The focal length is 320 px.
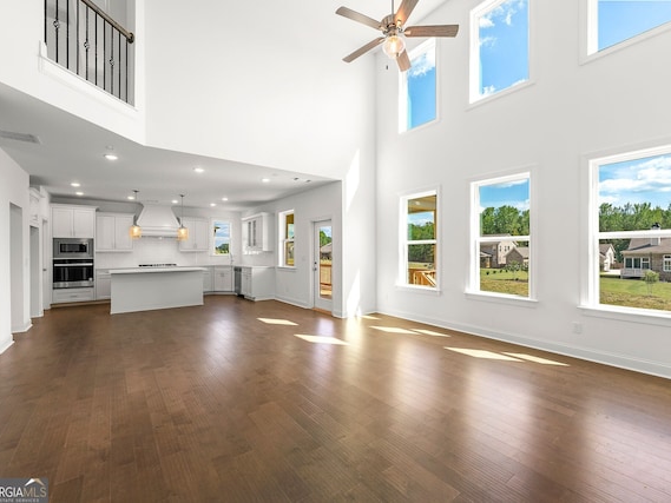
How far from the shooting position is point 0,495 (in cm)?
186

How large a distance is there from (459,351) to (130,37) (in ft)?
18.8

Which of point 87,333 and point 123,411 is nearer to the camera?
point 123,411

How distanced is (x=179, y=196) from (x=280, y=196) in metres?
2.51

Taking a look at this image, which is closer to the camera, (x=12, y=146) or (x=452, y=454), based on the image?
(x=452, y=454)

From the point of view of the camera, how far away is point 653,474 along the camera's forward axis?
5.87 ft

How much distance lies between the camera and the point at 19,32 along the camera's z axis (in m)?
2.83

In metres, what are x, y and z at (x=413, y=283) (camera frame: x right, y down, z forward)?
(1.50, 0.61, 6.11)

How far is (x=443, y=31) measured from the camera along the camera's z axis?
324 cm

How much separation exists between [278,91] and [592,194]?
476 centimetres

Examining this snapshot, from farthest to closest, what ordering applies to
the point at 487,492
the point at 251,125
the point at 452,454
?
the point at 251,125, the point at 452,454, the point at 487,492

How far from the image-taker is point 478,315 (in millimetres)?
4826

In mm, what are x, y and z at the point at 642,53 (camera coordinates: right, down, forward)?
(3254, -2099, 3274)

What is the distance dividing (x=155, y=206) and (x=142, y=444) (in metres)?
8.31

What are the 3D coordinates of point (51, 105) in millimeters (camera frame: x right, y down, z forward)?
(-2647, -1368, 3159)

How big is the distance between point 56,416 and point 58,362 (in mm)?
1695

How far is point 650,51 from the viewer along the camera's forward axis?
10.6 ft

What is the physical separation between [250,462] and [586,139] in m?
4.66

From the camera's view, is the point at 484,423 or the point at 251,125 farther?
the point at 251,125

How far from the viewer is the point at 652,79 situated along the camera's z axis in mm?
3213

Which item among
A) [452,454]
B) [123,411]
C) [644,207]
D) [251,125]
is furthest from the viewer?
[251,125]

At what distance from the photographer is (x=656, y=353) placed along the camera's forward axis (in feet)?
10.5

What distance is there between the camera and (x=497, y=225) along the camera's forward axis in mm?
4678
